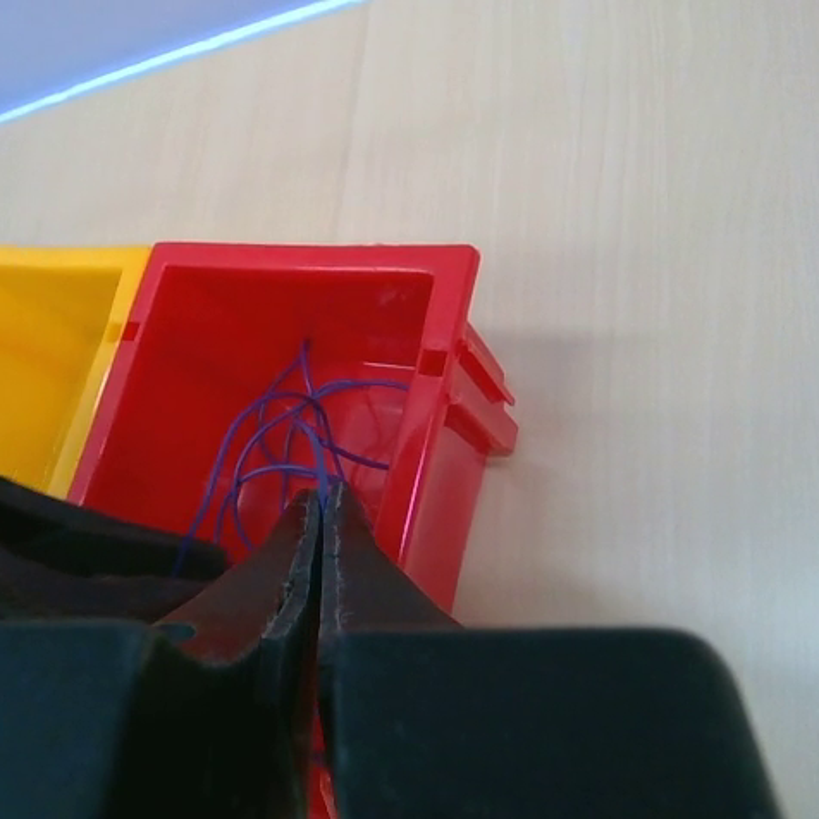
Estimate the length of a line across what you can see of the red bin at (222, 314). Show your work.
Physical span ≈ 13.4 cm
Edge pixels: (124, 335), (514, 442)
Span in pixels = √((514 − 124)² + (442 − 335)²) = 404 px
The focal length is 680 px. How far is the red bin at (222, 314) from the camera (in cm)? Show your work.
Distance = focal length × physical span / span in pixels = 680 × 13.4 / 404 = 22.6 cm
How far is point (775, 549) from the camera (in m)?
0.19
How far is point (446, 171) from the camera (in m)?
0.29
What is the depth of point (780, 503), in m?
0.20
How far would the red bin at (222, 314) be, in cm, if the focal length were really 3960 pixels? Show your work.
Distance = focal length × physical span / span in pixels = 3960 × 13.4 / 404 = 131.3 cm
